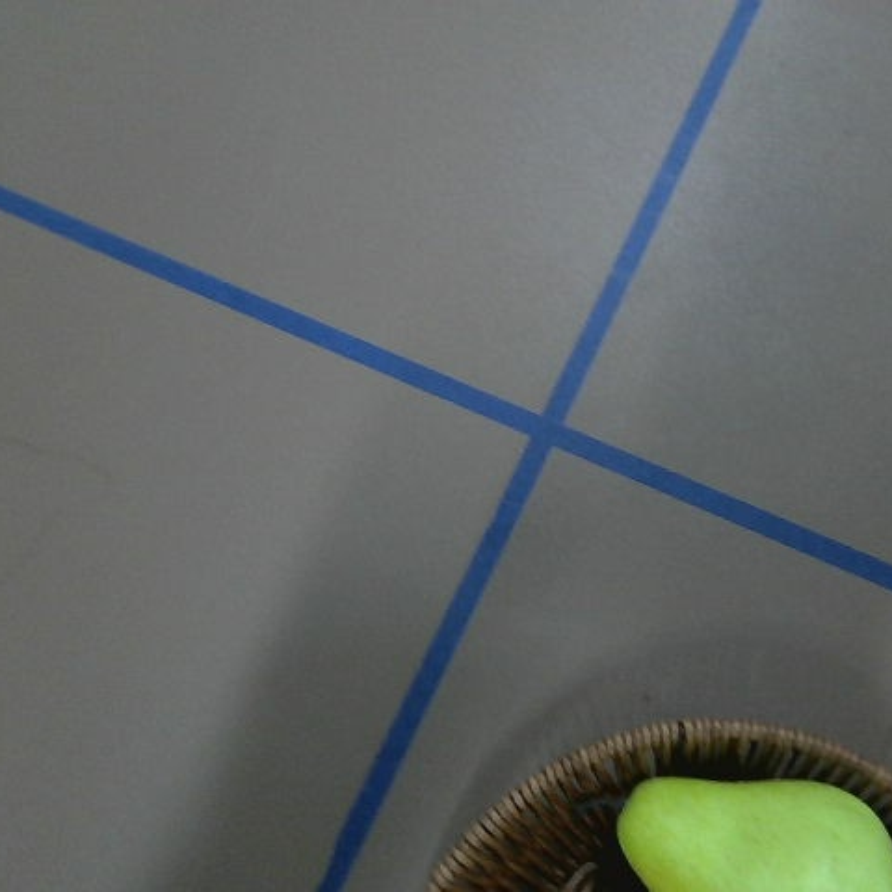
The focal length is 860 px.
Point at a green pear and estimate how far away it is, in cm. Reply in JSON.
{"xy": [757, 844], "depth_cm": 25.6}
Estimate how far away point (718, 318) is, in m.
0.363
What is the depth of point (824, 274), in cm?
36.8
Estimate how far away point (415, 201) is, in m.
0.371
